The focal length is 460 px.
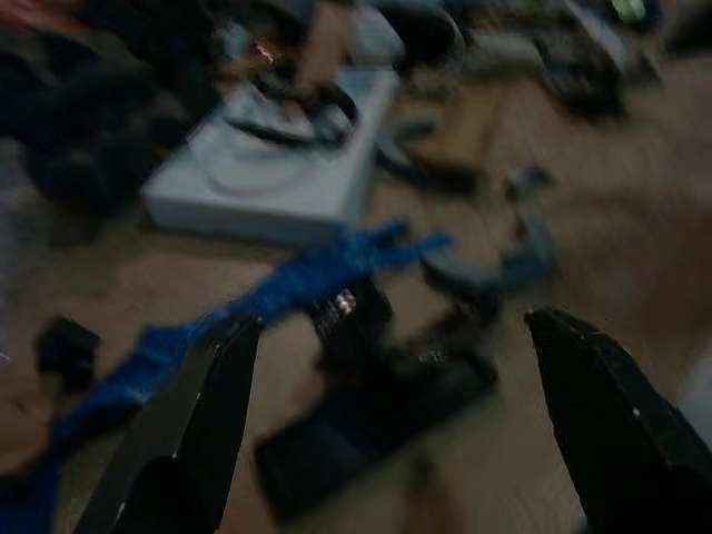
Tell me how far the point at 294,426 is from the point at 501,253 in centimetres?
12.5

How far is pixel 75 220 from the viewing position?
0.774ft

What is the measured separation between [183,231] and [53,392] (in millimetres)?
104

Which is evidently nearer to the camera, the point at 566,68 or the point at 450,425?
the point at 450,425

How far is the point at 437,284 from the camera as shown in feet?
0.651

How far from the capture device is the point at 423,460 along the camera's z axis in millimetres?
141

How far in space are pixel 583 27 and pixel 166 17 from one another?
0.340 m

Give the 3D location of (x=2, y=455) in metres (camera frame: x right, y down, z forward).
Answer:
(-0.099, 0.052, 0.124)

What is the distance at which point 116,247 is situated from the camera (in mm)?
220

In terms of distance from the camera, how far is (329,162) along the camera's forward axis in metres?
0.242

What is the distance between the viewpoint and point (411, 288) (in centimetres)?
19.6

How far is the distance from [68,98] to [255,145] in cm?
9.4

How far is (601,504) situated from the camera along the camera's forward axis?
0.249 feet

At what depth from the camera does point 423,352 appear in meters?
0.163

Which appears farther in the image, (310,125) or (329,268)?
(310,125)

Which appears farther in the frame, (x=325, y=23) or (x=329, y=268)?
(x=325, y=23)

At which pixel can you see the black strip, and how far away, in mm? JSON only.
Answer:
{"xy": [367, 406], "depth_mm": 149}

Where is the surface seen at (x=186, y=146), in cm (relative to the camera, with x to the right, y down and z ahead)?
(-9.9, -7.0, 25.6)
